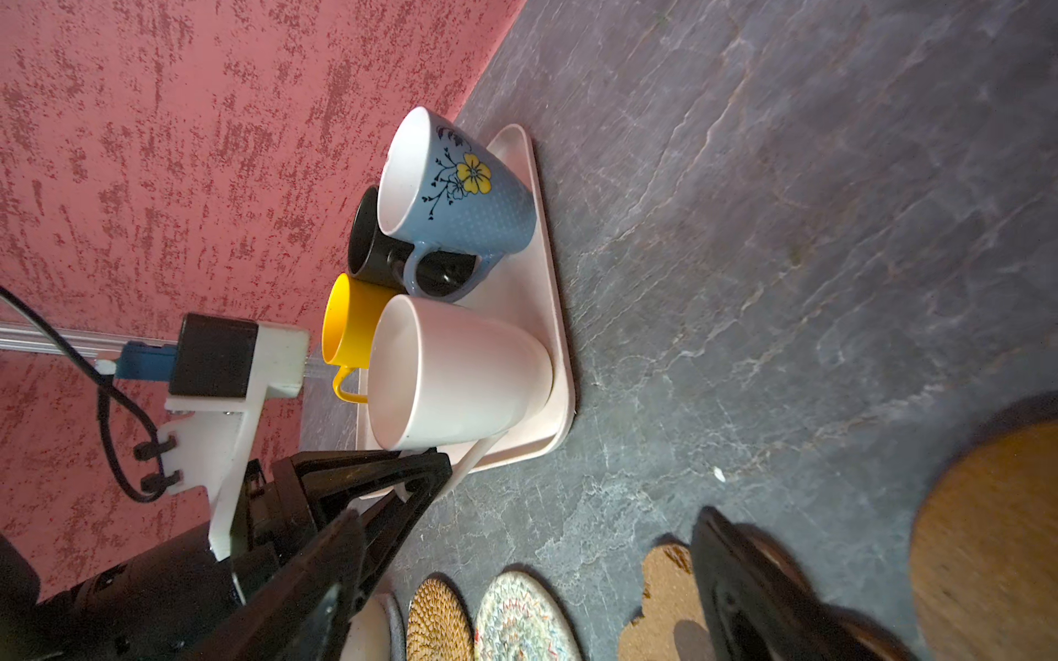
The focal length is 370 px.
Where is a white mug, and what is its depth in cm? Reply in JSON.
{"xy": [460, 370], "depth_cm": 20.1}
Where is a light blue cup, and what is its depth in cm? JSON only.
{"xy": [457, 202], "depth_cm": 24.1}
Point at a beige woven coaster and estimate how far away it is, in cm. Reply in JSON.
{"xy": [438, 625], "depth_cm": 30.4}
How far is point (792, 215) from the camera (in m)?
0.166
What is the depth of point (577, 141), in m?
0.283
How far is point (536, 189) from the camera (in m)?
0.293
